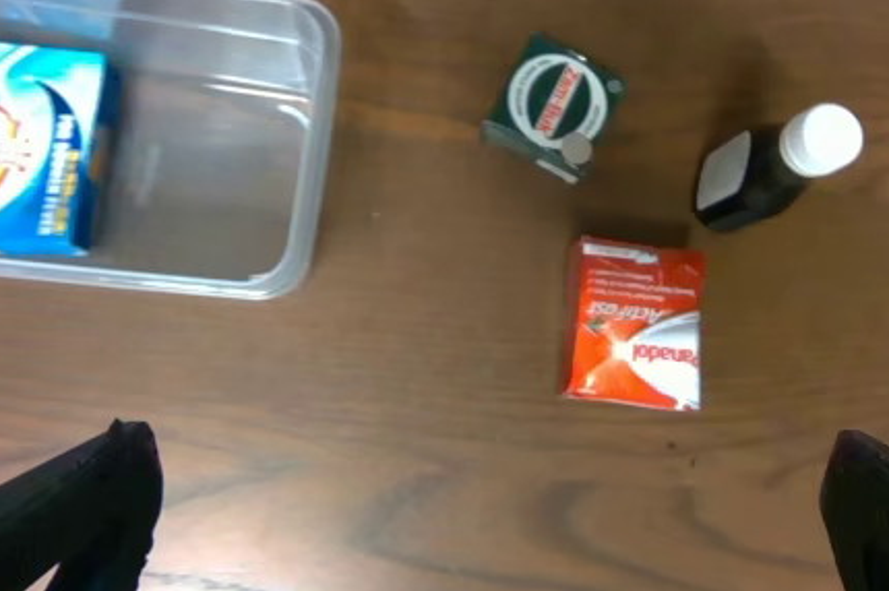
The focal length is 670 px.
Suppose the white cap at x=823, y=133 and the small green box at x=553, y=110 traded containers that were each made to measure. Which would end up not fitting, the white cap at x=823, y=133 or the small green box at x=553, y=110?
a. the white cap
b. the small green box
b.
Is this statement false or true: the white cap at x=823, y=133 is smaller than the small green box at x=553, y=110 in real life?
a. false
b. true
b.
